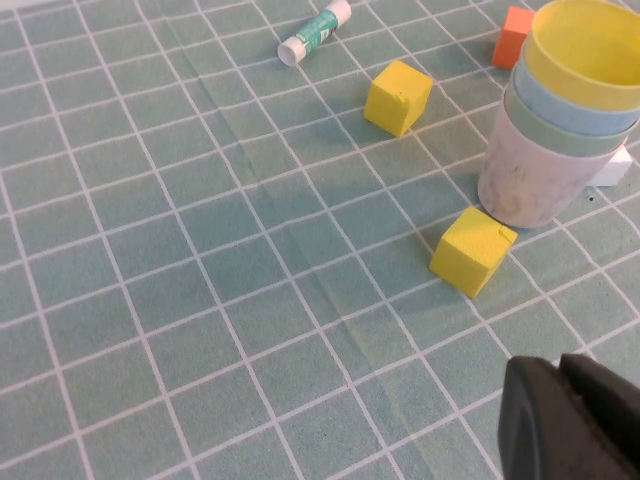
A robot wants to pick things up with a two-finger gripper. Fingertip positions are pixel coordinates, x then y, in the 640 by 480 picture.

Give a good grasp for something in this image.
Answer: [[365, 93], [428, 126]]

